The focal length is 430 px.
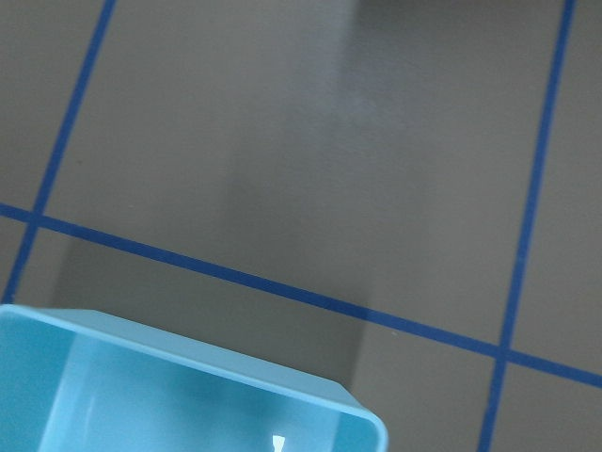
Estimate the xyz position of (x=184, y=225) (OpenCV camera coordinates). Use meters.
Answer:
(-0.097, 0.001, 0.362)

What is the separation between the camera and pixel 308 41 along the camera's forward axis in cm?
38.0

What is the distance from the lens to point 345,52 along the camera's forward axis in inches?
14.89

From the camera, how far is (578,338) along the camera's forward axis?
1.150 ft

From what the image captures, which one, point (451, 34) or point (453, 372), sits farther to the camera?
point (451, 34)

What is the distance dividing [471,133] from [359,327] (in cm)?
18.9

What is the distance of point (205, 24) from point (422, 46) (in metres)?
0.191

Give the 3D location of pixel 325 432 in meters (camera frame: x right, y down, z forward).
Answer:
(0.019, 0.164, 0.341)

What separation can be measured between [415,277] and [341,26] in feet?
0.741

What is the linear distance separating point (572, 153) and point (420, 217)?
14.2cm

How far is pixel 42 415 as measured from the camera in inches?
13.10

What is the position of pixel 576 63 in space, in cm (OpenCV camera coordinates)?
(24.0, -14.0, 37.7)

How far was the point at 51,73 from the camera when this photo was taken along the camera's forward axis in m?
0.375

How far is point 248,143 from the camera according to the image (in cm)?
36.9

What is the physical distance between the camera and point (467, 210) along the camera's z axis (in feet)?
1.190

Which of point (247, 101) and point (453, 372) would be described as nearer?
point (453, 372)

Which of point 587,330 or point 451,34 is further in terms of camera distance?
point 451,34

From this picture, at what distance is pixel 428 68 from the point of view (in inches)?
14.83

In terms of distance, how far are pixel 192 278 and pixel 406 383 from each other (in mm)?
193

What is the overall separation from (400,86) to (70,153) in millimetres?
288

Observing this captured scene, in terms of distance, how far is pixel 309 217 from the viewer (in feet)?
1.190
